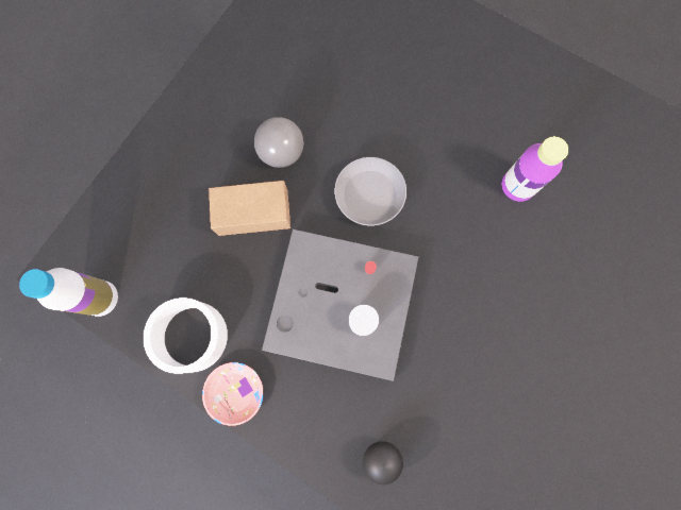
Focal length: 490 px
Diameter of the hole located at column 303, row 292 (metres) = 0.012
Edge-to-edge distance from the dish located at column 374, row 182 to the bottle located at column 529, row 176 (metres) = 0.136
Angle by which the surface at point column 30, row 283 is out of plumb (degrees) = 90
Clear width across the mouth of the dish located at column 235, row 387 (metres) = 0.072
